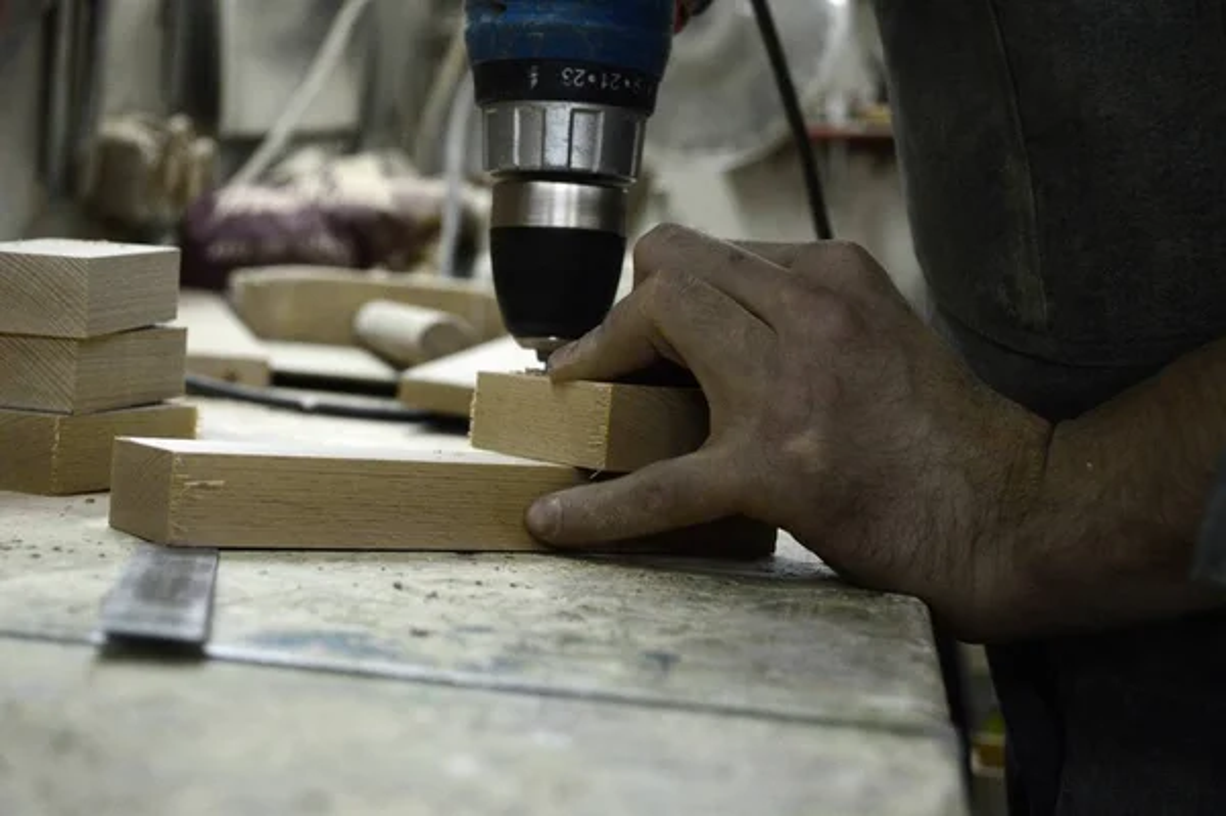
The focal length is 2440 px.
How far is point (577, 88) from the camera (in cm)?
75.8
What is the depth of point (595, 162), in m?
0.766
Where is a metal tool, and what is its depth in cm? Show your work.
Position in the image: (162, 598)
Edges: (103, 630), (215, 569)
Span in the image = √((215 - 103)² + (630 - 569)²) = 128 px
Physical span ≈ 3.3 cm
Depth = focal length · physical span / span in the image = 2440 · 3.3 / 128 = 62.9 cm
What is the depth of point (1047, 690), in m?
0.800
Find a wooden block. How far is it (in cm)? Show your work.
Position in the image: (356, 502)
Edges: (117, 483), (773, 532)
Span in the image = √((773 - 117)² + (532 - 483)²) = 658 px
Physical span ≈ 19.3 cm
Depth = focal length · physical span / span in the image = 2440 · 19.3 / 658 = 71.6 cm
